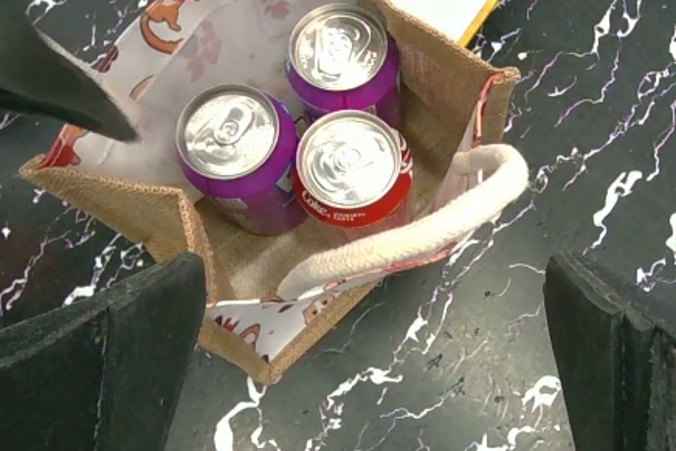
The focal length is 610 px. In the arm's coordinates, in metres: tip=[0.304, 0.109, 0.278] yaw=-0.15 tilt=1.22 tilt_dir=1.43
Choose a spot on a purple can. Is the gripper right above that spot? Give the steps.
Purple can: pixel (237, 134)
Going straight down, the gripper lands at: (392, 355)
Error right in the picture ≈ -0.078 m
Error up in the picture ≈ 0.102 m
Picture right, in the arm's axes = (cos(yaw), sin(yaw)) = (cos(-0.15), sin(-0.15)) = (0.989, -0.149)
Picture up, in the arm's axes = (-sin(yaw), cos(yaw)) = (0.149, 0.989)
Move = error right × picture right + error up × picture up = -0.078 × (0.989, -0.149) + 0.102 × (0.149, 0.989) = (-0.062, 0.112) m
Target = tip + move = (0.304, 0.109) + (-0.062, 0.112) = (0.242, 0.221) m
Distance to move = √((-0.062)² + 0.112²) = 0.128 m
Lined up (within 0.02 m)? 0.128 ≥ 0.02, so no
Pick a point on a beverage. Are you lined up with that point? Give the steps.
Beverage: pixel (354, 158)
Going straight down, the gripper lands at: (392, 355)
Error right in the picture ≈ -0.017 m
Error up in the picture ≈ 0.088 m
Picture right, in the arm's axes = (cos(yaw), sin(yaw)) = (cos(-0.15), sin(-0.15)) = (0.989, -0.149)
Picture up, in the arm's axes = (-sin(yaw), cos(yaw)) = (0.149, 0.989)
Move = error right × picture right + error up × picture up = -0.017 × (0.989, -0.149) + 0.088 × (0.149, 0.989) = (-0.004, 0.090) m
Target = tip + move = (0.304, 0.109) + (-0.004, 0.090) = (0.300, 0.199) m
Distance to move = √((-0.004)² + 0.090²) = 0.090 m
Lined up (within 0.02 m)? 0.090 ≥ 0.02, so no
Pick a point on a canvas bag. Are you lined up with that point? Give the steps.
Canvas bag: pixel (219, 25)
Going straight down, the gripper lands at: (392, 355)
Error right in the picture ≈ -0.094 m
Error up in the picture ≈ 0.170 m
Picture right, in the arm's axes = (cos(yaw), sin(yaw)) = (cos(-0.15), sin(-0.15)) = (0.989, -0.149)
Picture up, in the arm's axes = (-sin(yaw), cos(yaw)) = (0.149, 0.989)
Move = error right × picture right + error up × picture up = -0.094 × (0.989, -0.149) + 0.170 × (0.149, 0.989) = (-0.068, 0.182) m
Target = tip + move = (0.304, 0.109) + (-0.068, 0.182) = (0.236, 0.291) m
Distance to move = √((-0.068)² + 0.182²) = 0.194 m
Lined up (within 0.02 m)? 0.194 ≥ 0.02, so no
